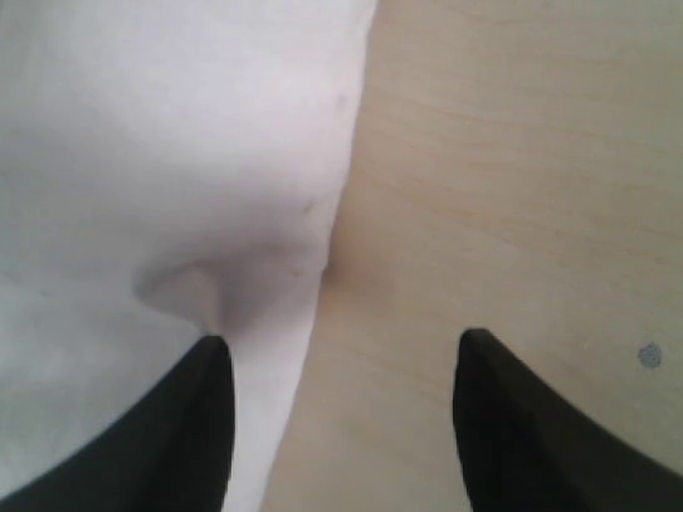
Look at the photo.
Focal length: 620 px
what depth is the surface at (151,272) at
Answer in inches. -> about 6.4 inches
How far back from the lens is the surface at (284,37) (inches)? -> about 5.4 inches
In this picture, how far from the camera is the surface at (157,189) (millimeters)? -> about 153 millimeters
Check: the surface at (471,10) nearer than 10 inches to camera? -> yep
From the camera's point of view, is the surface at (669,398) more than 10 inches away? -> nope
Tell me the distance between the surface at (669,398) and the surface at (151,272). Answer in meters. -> about 0.121 meters
